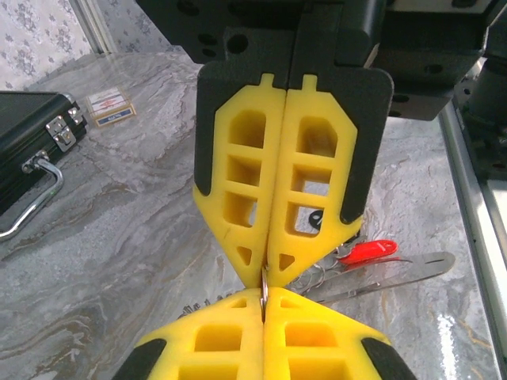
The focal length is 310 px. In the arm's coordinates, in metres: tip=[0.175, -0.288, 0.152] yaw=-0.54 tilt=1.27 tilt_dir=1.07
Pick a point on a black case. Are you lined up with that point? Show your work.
Black case: pixel (36, 119)
Going straight down, the gripper lands: below the image
Error right in the image ≈ -0.279 m
Error up in the image ≈ 0.281 m
Image right, in the arm's axes = (cos(yaw), sin(yaw)) = (cos(-0.54), sin(-0.54)) = (0.858, -0.514)
Image up, in the arm's axes = (-sin(yaw), cos(yaw)) = (0.514, 0.858)
Move = error right × image right + error up × image up = -0.279 × (0.858, -0.514) + 0.281 × (0.514, 0.858) = (-0.095, 0.385) m
Target = tip + move = (0.175, -0.288) + (-0.095, 0.385) = (0.080, 0.097) m
Distance to move = √((-0.095)² + 0.385²) = 0.397 m
Lined up (within 0.02 m)? 0.397 ≥ 0.02, so no
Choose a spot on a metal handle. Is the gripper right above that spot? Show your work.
Metal handle: pixel (40, 162)
Going straight down, the gripper lands: below the image
Error right in the image ≈ -0.272 m
Error up in the image ≈ 0.239 m
Image right, in the arm's axes = (cos(yaw), sin(yaw)) = (cos(-0.54), sin(-0.54)) = (0.858, -0.514)
Image up, in the arm's axes = (-sin(yaw), cos(yaw)) = (0.514, 0.858)
Move = error right × image right + error up × image up = -0.272 × (0.858, -0.514) + 0.239 × (0.514, 0.858) = (-0.111, 0.345) m
Target = tip + move = (0.175, -0.288) + (-0.111, 0.345) = (0.064, 0.057) m
Distance to move = √((-0.111)² + 0.345²) = 0.362 m
Lined up (within 0.02 m)? 0.362 ≥ 0.02, so no
